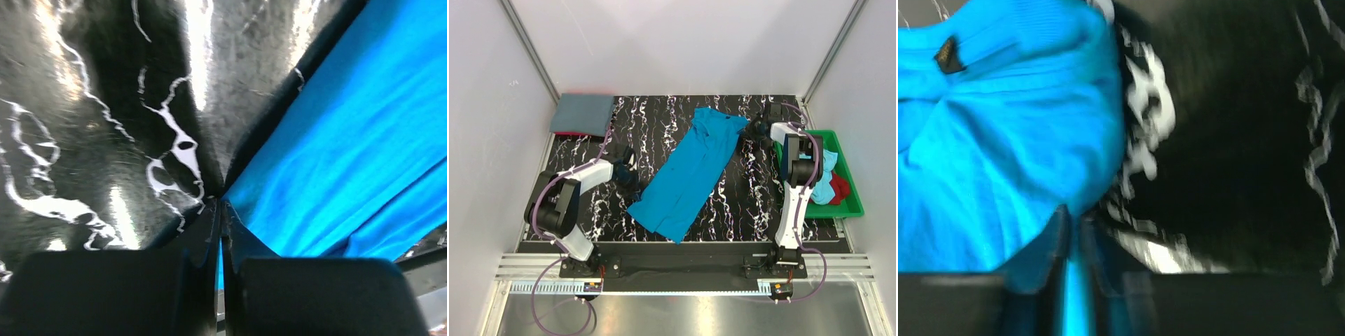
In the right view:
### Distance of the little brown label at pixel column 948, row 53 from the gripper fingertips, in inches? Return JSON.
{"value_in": 3.7}

